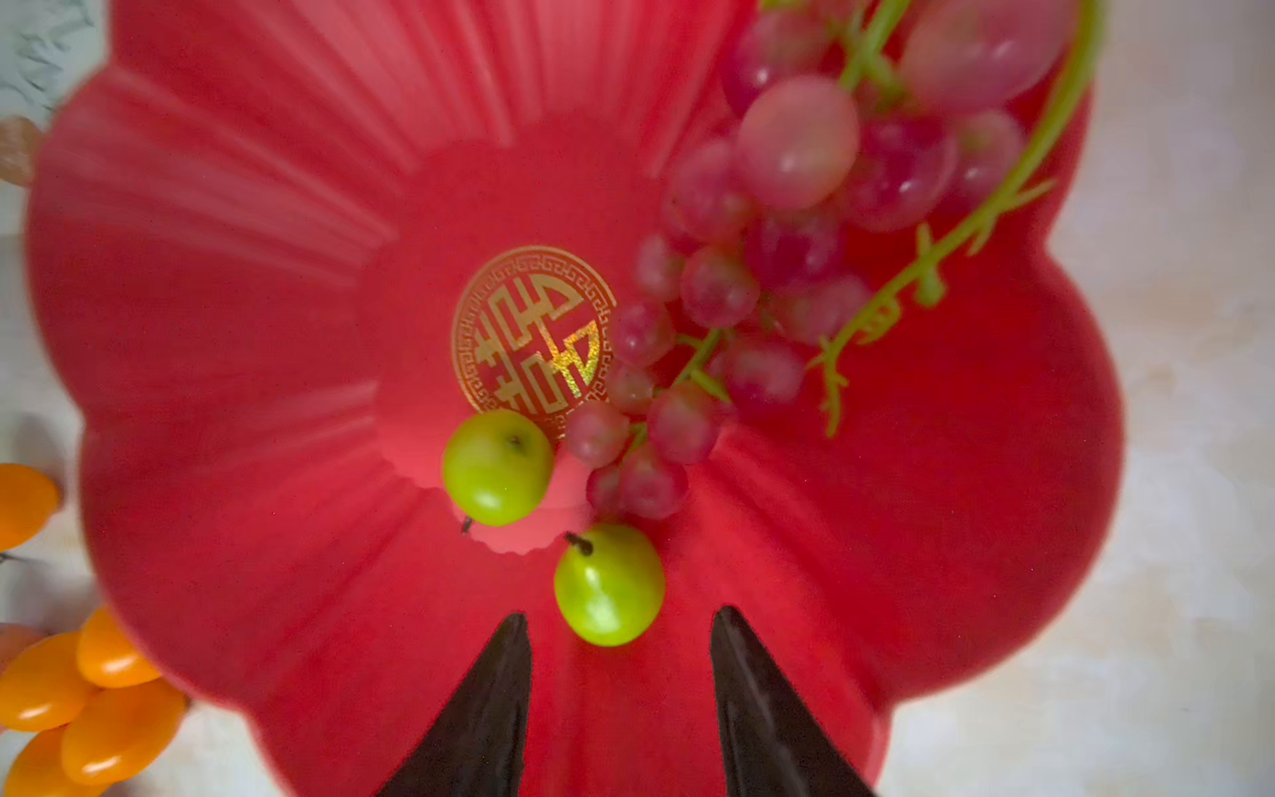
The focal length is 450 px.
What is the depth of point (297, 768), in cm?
12.0
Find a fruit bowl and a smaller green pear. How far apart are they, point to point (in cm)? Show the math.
Fruit bowl: pixel (321, 173), depth: about 14.1 cm
Smaller green pear: pixel (608, 579), depth: about 11.7 cm
Gap across the image: about 14.3 cm
Depth gap = 14.1 - 11.7 = 2.4 cm
Straight-line distance = sqrt(gap across the image^2 + depth gap^2) = sqrt(14.3^2 + 2.4^2) = 14.5 cm
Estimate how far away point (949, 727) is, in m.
0.137
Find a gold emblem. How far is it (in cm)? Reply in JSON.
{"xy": [538, 303], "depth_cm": 14.6}
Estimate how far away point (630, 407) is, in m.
0.126
